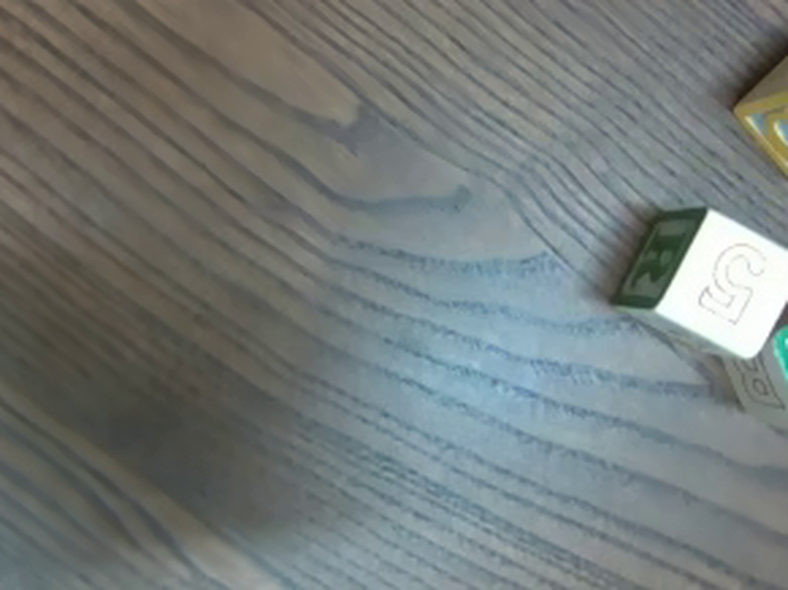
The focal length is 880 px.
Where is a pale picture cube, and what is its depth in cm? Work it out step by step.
Position in the image: (710, 282)
Endpoints: (643, 246), (779, 314)
Size in the image = sqrt((779 - 643)**2 + (314 - 246)**2) = 152 px
Physical size ~ 3.9 cm
Distance from the camera = focal length * physical size / size in the image = 880 * 3.9 / 152 = 22.6 cm
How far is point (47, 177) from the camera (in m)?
0.243
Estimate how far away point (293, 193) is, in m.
0.247
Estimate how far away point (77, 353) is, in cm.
24.8
